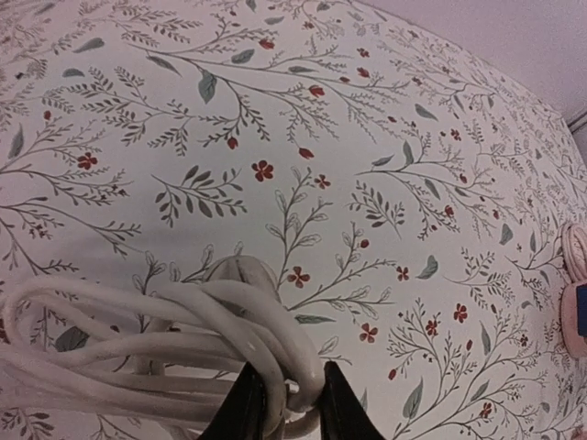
What's the length of the vector from point (296, 377) to point (105, 197) (cm)? Return JSON.
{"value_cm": 17.1}
Distance of point (107, 353) from the lens (cm)? Return JSON.
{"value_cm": 12.6}
Please determine how far apart point (107, 353) and point (545, 335) are. Give it in cm. Return JSON.
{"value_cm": 39.9}
Okay, point (296, 377) versus point (560, 262): which one's closer to the camera? Return JSON.
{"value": "point (296, 377)"}
I'd like to know how much farther point (435, 215) is than point (105, 197) from where the camera is. Give it in cm. Return JSON.
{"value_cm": 7.6}
Are the camera and point (545, 335) less than 10 centimetres apart? Return JSON.
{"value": false}
Estimate the distance between the camera and point (404, 227). Give it in cm. Return JSON.
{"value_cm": 24.1}
How far does point (560, 262) sit from point (435, 215) (cm)? Return JSON.
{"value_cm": 24.4}
